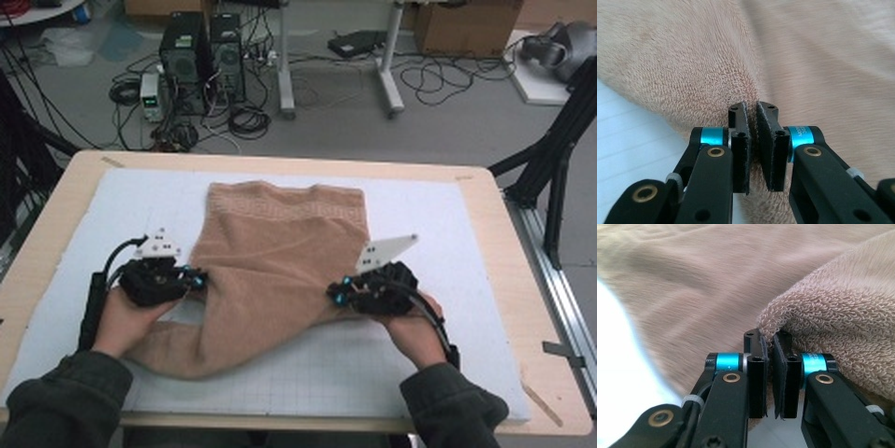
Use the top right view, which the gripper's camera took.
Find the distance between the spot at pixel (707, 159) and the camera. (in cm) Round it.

About 7 centimeters from the camera.

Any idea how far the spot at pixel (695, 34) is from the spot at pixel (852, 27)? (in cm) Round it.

Estimated: 21 centimeters.

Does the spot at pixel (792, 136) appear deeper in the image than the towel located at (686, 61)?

Nope.

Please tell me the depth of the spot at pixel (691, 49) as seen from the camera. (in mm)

It's roughly 159 millimeters from the lens.

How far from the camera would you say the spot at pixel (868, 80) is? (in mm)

Roughly 225 millimeters from the viewpoint.

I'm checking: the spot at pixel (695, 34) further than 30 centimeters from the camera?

Nope.

